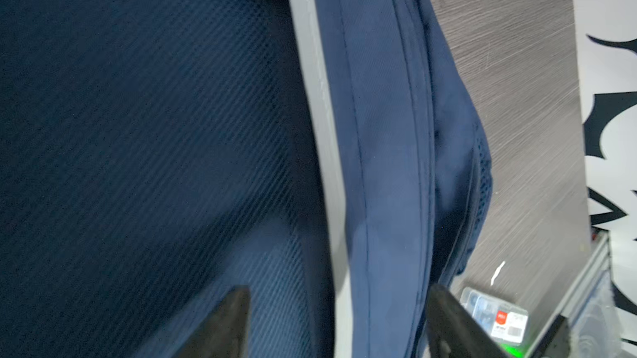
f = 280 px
the bag @ column 126, row 181 offset left or right of the jaws: left 6.0 centimetres
Vertical direction from the gripper axis to the bag @ column 126, row 181 in wrist view: up
the bag @ column 126, row 181 offset from the jaw tips along pointing direction: 0.9 centimetres
